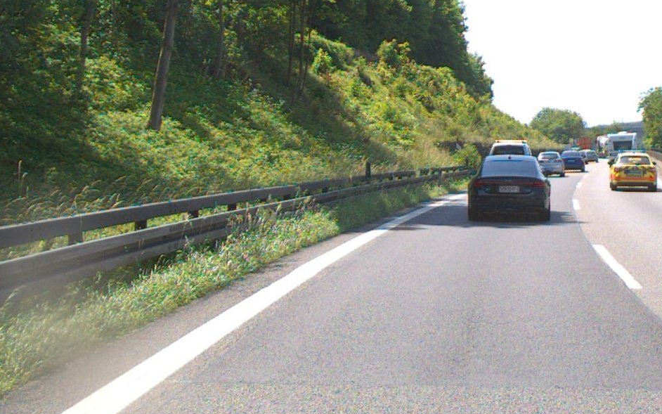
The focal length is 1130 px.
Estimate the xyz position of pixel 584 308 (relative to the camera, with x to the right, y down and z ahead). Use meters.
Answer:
(2.52, 0.98, 11.16)

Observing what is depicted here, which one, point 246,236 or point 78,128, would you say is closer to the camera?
point 246,236

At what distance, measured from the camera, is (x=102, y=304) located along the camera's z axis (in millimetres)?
9839

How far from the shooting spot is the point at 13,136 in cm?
2867

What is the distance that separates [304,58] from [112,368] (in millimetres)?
41807

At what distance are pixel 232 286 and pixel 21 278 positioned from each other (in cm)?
415

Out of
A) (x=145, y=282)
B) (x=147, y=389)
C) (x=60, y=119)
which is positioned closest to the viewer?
(x=147, y=389)

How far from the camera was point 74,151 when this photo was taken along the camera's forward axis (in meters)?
29.2

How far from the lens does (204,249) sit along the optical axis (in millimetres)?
14790

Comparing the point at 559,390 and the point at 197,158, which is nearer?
the point at 559,390

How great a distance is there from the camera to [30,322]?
8.61 m

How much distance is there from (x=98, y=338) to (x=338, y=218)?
13.1m

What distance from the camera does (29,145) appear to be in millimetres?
28750

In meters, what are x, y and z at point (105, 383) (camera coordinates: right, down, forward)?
(-1.44, 1.08, 7.64)

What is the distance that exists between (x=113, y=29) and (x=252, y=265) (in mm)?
28234

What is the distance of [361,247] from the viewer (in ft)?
60.4

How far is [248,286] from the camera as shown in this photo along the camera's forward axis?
1294 cm

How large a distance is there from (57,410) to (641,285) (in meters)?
8.05

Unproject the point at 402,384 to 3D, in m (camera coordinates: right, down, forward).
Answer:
(0.47, 1.10, 7.46)

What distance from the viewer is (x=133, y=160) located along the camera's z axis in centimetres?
3076

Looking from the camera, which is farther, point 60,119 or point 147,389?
point 60,119

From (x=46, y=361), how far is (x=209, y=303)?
3578 mm

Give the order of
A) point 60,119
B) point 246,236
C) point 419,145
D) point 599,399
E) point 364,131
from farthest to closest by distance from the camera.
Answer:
point 419,145, point 364,131, point 60,119, point 246,236, point 599,399
